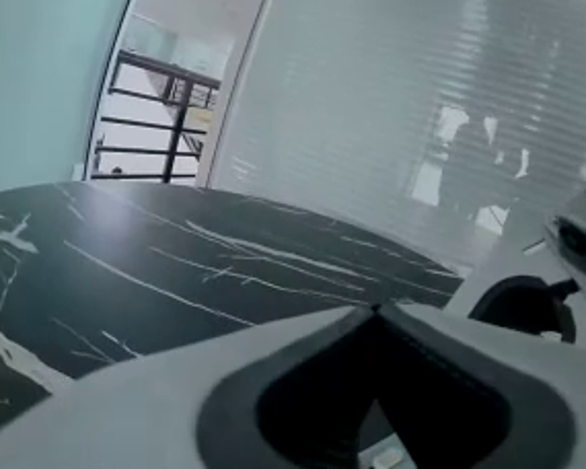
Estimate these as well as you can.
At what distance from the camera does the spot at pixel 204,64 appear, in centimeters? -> about 236.7cm
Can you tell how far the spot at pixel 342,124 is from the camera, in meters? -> about 0.710m
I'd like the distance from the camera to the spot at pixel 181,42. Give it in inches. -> about 96.9in
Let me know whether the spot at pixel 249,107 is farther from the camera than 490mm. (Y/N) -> Y
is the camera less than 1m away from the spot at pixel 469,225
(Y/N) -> Y
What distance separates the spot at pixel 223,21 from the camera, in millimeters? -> about 2202mm
